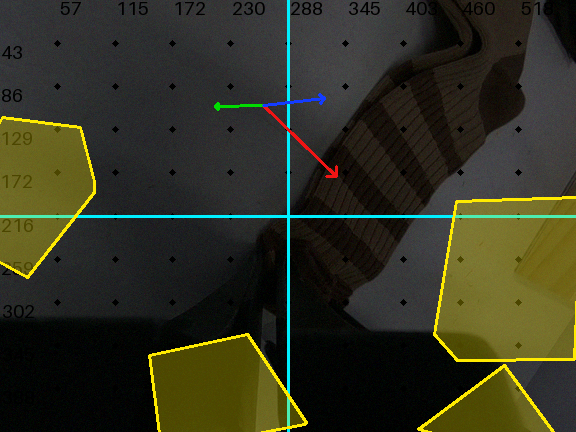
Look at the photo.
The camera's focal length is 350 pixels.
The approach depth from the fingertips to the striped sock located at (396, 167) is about 48 millimetres.
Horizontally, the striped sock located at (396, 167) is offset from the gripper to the right.
